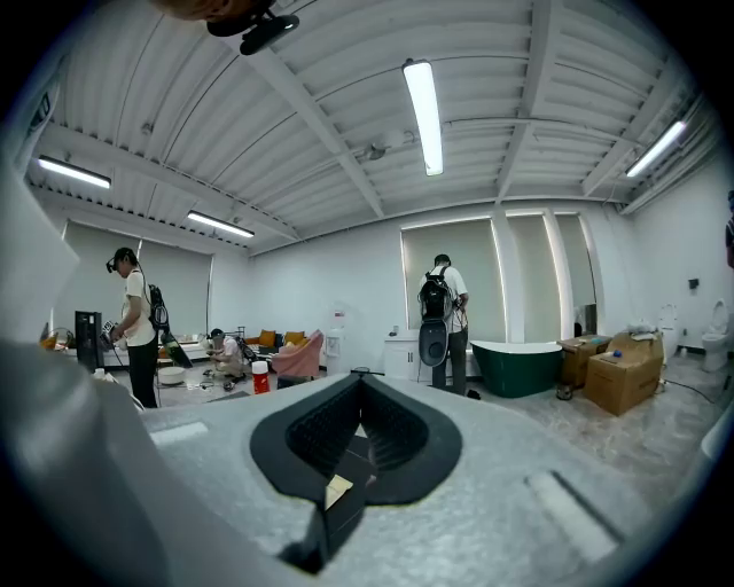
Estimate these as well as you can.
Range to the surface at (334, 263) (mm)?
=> approximately 3322 mm
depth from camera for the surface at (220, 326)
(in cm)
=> approximately 346 cm
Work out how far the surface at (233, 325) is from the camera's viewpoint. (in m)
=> approximately 3.76 m
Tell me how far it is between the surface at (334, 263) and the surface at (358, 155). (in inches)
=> approximately 77 in
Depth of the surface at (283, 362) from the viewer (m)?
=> approximately 2.05 m
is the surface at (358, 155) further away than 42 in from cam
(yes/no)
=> yes
